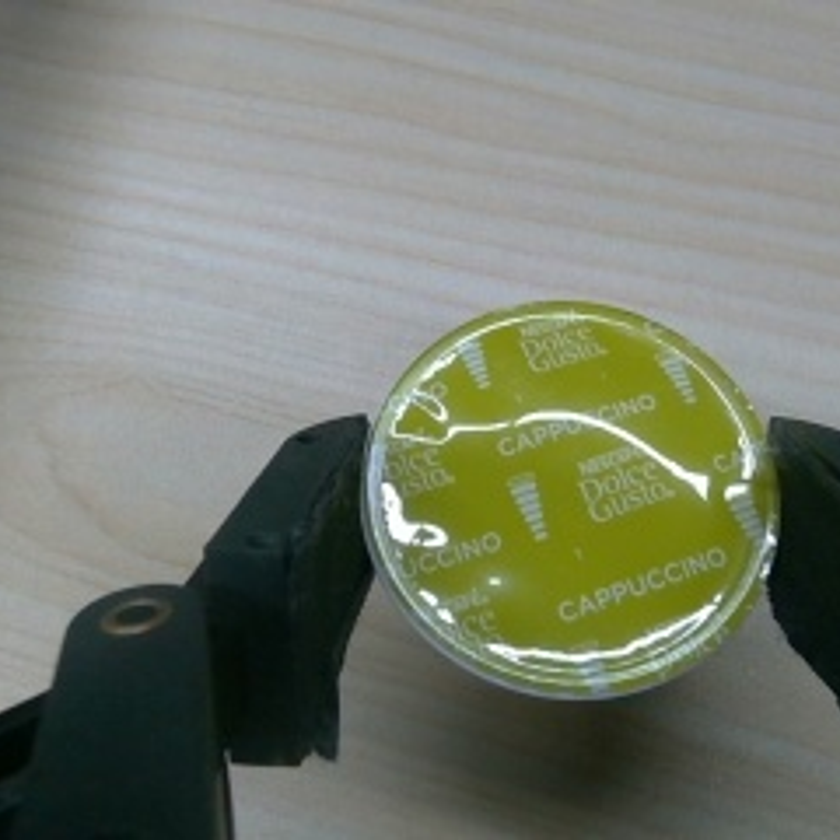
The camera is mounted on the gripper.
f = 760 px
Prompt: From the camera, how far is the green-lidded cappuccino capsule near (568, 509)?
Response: 8.1 centimeters

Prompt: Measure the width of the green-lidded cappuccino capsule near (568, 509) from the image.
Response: 4.5 centimeters

